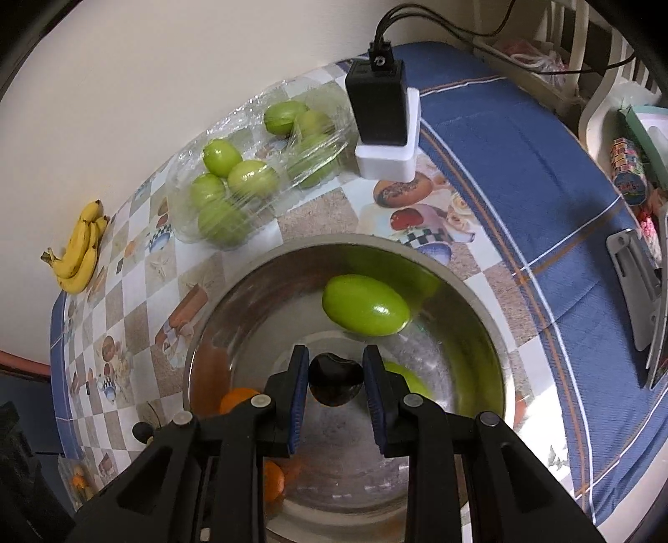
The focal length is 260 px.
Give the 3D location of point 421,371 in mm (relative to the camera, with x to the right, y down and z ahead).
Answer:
(60, 57, 160)

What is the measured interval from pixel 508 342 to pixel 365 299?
0.354ft

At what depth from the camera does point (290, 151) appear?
182 mm

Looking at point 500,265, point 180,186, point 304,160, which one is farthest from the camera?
point 180,186

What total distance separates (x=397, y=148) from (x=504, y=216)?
0.341 feet

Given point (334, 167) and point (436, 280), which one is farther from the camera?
point (334, 167)

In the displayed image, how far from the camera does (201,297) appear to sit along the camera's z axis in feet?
0.762

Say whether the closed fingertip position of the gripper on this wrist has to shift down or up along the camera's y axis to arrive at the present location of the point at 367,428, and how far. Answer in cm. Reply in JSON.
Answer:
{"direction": "down", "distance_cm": 6.3}

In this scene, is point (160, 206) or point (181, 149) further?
point (181, 149)

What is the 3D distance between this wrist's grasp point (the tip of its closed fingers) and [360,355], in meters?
0.052

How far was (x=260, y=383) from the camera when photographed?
190mm

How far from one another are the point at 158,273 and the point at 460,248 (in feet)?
1.066

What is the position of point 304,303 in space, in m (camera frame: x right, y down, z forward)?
(-0.022, 0.013, 0.197)

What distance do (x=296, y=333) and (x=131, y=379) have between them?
250mm

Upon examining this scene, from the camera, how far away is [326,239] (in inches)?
6.75

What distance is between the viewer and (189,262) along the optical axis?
0.250m

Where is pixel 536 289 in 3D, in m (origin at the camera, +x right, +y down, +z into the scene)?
(0.152, 0.002, 0.147)

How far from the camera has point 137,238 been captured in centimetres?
30.5

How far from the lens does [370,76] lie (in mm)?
123

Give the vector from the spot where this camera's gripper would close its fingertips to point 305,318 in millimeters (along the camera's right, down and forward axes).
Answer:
(-22, -13, 65)

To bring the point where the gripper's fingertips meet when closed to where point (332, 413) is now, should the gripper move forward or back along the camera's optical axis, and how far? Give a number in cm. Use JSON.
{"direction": "forward", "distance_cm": 4.1}

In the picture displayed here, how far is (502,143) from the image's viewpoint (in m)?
0.184

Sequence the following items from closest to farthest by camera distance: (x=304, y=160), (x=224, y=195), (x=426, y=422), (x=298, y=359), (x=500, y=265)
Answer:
(x=426, y=422) < (x=298, y=359) < (x=500, y=265) < (x=304, y=160) < (x=224, y=195)

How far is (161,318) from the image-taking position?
0.798 feet

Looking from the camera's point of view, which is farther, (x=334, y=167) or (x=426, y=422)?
(x=334, y=167)

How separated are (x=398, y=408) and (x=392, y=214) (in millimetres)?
159

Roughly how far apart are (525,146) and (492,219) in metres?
0.112
